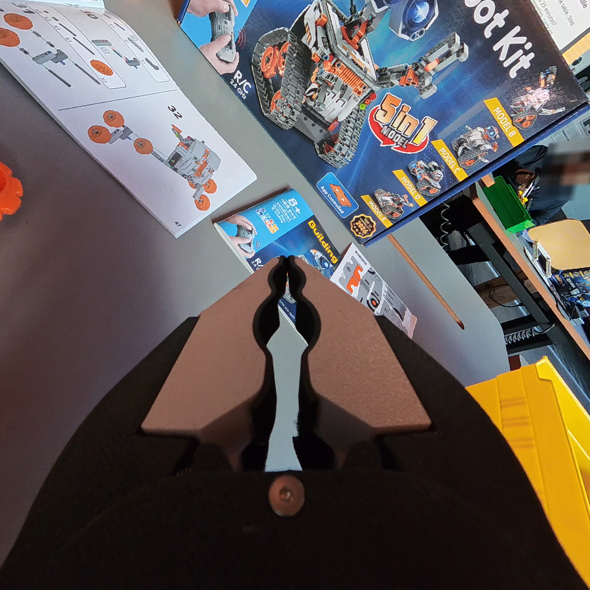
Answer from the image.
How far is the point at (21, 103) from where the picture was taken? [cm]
approximately 17.3 centimetres
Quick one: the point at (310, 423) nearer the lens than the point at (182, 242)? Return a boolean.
true
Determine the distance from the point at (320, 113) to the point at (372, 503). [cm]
approximately 33.6 centimetres
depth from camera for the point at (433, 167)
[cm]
approximately 29.3 centimetres
